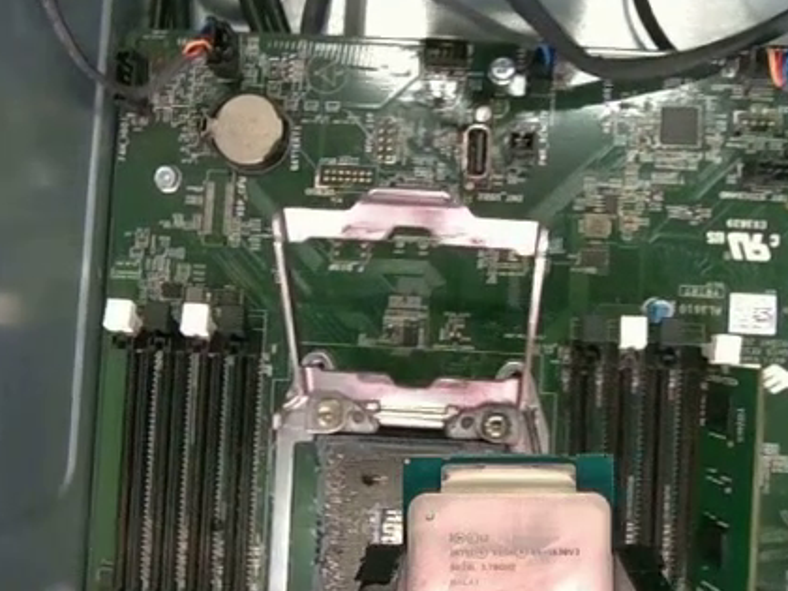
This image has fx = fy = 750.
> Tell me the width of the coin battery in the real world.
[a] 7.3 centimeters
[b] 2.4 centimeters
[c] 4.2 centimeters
[b] 2.4 centimeters
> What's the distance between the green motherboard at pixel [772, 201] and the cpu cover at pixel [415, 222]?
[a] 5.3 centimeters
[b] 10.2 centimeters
[b] 10.2 centimeters
